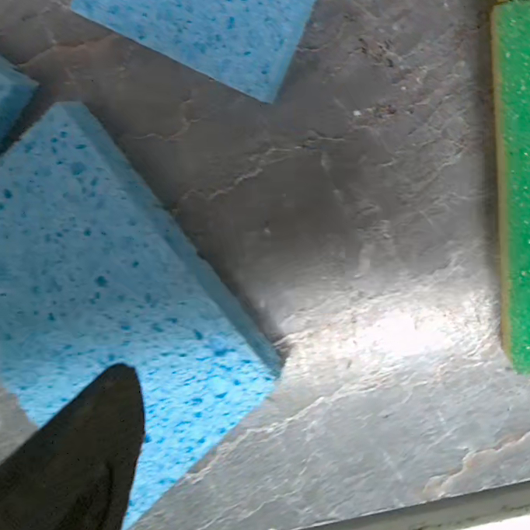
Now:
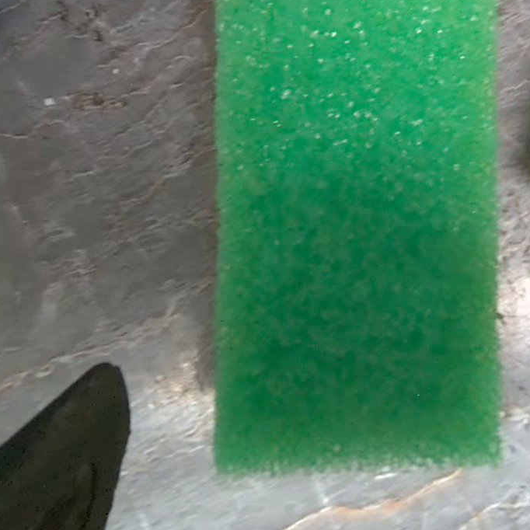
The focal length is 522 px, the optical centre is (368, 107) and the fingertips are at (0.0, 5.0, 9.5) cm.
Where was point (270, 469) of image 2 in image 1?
out of view
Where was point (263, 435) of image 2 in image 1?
out of view
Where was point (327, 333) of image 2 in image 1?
out of view
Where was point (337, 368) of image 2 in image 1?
out of view
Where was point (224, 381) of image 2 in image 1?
[519, 308]
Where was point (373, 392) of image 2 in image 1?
out of view
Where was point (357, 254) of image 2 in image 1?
out of view
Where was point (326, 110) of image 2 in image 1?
out of view
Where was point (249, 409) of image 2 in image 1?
out of view
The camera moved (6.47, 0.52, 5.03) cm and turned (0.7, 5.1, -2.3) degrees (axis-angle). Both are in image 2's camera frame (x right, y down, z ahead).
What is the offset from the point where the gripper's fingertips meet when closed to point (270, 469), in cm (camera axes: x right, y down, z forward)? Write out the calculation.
In image 1: out of view, so can't triangulate
Depth: about 11.8 cm
Right of the camera: about -2.2 cm
Down from the camera: about 7.7 cm
Offset = (right, down, depth) - fingertips = (-2.2, 7.7, 11.8) - (0.0, 5.0, 9.5) = (-2.2, 2.7, 2.3) cm
Between the fingers? no
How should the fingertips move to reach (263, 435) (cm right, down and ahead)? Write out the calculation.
In image 1: out of view, so can't triangulate
Depth: about 11.8 cm
Right of the camera: about -2.4 cm
Down from the camera: about 7.0 cm
Offset = (right, down, depth) - fingertips = (-2.4, 7.0, 11.8) - (0.0, 5.0, 9.5) = (-2.4, 2.0, 2.3) cm
Between the fingers? no
